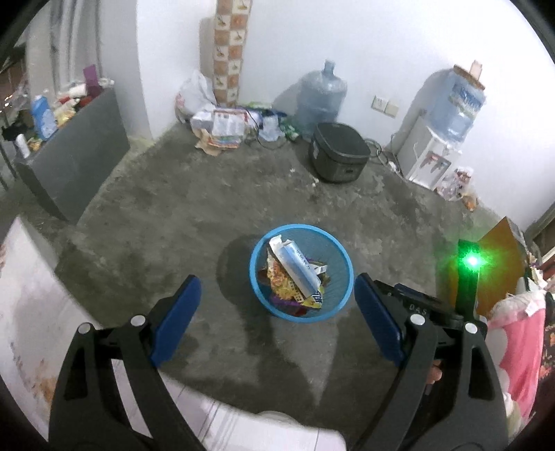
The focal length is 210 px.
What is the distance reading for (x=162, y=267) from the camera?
2.083ft

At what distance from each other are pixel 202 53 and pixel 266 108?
0.59m

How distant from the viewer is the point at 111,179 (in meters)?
0.81

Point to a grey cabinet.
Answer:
[76, 160]

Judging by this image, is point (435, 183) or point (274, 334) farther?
point (435, 183)

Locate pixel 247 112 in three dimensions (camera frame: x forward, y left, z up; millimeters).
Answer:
(1050, 171, 601)

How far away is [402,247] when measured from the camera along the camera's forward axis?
0.83 meters

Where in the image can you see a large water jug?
[323,97]

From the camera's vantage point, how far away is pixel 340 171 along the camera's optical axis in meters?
0.89

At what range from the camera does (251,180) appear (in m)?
0.91

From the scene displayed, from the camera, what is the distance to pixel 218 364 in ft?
1.65

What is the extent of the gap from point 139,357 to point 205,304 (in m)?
0.61

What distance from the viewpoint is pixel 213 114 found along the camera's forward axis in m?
1.01

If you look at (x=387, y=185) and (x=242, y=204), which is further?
(x=387, y=185)

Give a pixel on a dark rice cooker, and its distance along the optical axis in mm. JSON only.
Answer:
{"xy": [338, 158], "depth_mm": 835}

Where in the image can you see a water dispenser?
(441, 146)

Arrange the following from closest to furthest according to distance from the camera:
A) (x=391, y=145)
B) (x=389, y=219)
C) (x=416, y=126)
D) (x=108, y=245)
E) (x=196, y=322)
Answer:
(x=196, y=322), (x=108, y=245), (x=389, y=219), (x=416, y=126), (x=391, y=145)

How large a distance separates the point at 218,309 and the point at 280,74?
1.26 metres

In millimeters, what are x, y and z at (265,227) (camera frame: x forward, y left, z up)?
(787, 51, -19)

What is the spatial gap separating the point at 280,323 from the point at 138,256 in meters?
0.54

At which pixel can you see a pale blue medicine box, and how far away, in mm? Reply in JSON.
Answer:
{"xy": [295, 265], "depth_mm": 476}

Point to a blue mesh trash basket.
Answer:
[342,255]

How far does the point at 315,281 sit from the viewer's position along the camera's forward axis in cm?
47.4
